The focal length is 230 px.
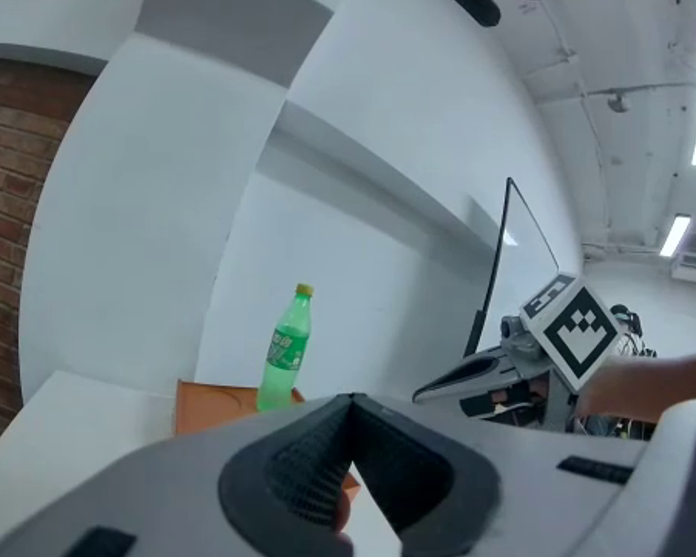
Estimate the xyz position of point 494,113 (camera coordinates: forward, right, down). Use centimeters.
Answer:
(103.5, 82.4, -93.6)

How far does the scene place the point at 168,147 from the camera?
35.0cm

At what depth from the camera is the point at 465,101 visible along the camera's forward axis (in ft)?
2.856

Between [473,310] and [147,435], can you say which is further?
[473,310]

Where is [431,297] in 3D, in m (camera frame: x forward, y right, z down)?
(1.068, 0.395, 0.087)

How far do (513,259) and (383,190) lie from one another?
2.091ft

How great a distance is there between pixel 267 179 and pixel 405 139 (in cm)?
45.0

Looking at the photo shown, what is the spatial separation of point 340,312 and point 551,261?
1565mm

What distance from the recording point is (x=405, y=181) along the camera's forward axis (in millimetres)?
733

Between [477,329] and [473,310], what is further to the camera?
[473,310]

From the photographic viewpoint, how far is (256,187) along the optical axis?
615mm

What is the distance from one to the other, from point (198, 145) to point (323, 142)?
0.368 meters

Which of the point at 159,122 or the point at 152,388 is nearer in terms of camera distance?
the point at 159,122

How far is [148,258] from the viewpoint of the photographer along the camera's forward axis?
1.172 feet

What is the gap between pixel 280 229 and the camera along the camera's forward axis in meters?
0.666

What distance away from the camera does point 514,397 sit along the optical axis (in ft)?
0.515

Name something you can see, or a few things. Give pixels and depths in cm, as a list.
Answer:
- box [209, 408]: 31.5 cm

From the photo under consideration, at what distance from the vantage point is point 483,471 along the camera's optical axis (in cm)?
4.4
